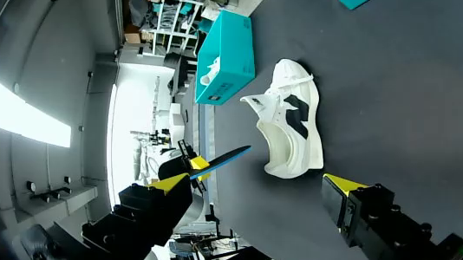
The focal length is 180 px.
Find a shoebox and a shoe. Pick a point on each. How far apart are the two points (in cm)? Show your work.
Shoebox: pixel (229, 41), depth ≈ 63.5 cm
Shoe: pixel (287, 107), depth ≈ 37.9 cm
Difference in the image plane ≈ 30.2 cm
Depth difference = 63.5 - 37.9 = 25.6 cm
Straight-line distance = √(difference in the image plane² + depth difference²) = √(30.2² + 25.6²) = 39.6 cm
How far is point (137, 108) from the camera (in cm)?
417.6
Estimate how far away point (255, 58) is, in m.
0.668
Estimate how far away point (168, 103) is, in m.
4.550
